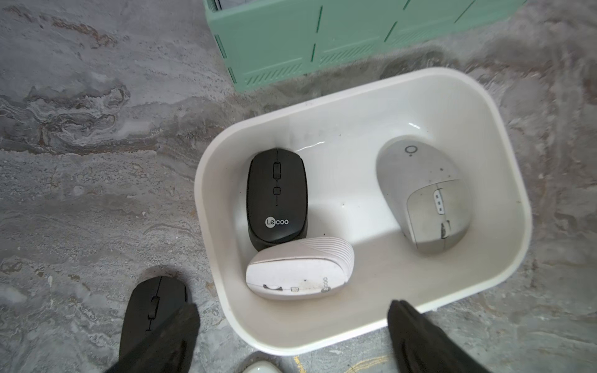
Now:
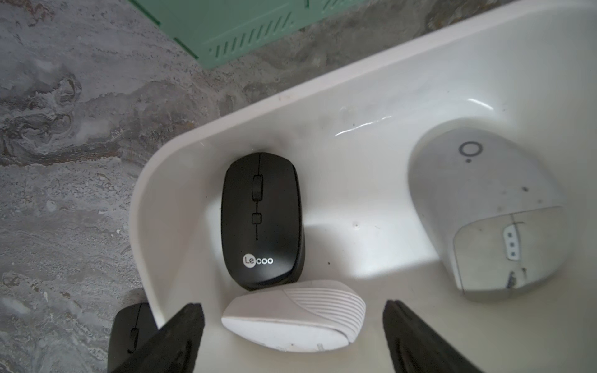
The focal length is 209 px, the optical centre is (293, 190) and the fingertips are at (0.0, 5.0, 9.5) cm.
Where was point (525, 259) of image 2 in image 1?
[447, 213]
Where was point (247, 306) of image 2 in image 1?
[269, 254]
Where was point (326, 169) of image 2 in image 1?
[322, 165]
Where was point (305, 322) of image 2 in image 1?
[316, 256]
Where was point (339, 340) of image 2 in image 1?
[339, 275]
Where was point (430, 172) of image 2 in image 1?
[389, 164]
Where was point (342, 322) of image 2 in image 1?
[341, 258]
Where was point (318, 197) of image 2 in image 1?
[316, 185]
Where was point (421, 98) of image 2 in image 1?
[381, 119]
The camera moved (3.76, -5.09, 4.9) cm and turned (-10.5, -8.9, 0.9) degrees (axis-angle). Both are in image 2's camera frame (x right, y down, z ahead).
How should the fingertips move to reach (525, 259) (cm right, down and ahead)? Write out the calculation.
Match in image 1: (447, 213)
Lens distortion: small
Without the rotation = (447, 213) rotated by (10.5, 8.9, -0.9) degrees = (504, 172)
Parallax in y = 172 − 259 = -87 px
Pixels from centre = 172 − 190 = -18 px
Depth = (focal length × move down − pixels from centre × move ahead) ÷ parallax = (209 × (-5.09) − (-18) × 4.9) ÷ (-87) = (-1063.81 − (-88.2)) ÷ (-87) = -975.61 ÷ (-87) = 11.2 cm
Right of the camera ≈ 12.5 cm
Down from the camera ≈ 3.4 cm
Offset = (right, down, depth) − fingertips = (12.5, 3.4, 11.2) − (0.0, 5.0, 9.5) = (12.5, -1.6, 1.7) cm
Would the fingertips close on that exact spot? no
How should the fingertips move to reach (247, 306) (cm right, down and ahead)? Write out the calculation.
Match in image 1: (269, 254)
Lens distortion: small
Without the rotation = (269, 254) rotated by (10.5, 8.9, -0.9) degrees = (303, 214)
Parallax in y = 214 − 306 = -92 px
Pixels from centre = 214 − 190 = 24 px
Depth = (focal length × move down − pixels from centre × move ahead) ÷ parallax = (209 × (-5.09) − 24 × 4.9) ÷ (-92) = (-1063.81 − 117.6) ÷ (-92) = -1181.41 ÷ (-92) = 12.8 cm
Right of the camera ≈ -2.8 cm
Down from the camera ≈ 6.6 cm
Offset = (right, down, depth) − fingertips = (-2.8, 6.6, 12.8) − (0.0, 5.0, 9.5) = (-2.8, 1.6, 3.3) cm
Would the fingertips close on that exact spot? no
